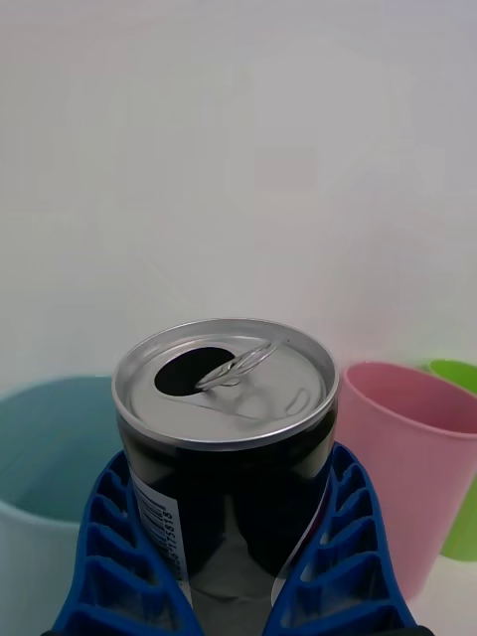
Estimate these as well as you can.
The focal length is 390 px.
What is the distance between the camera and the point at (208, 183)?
Its depth is about 34.3 centimeters.
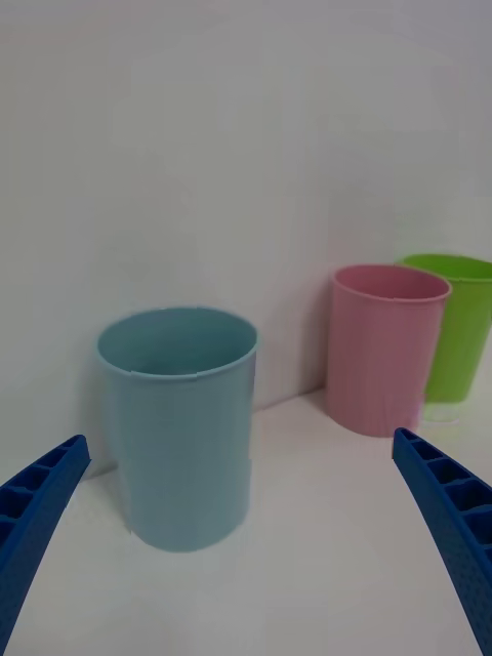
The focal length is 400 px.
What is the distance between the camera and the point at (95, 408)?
Its depth is about 50.2 centimeters.
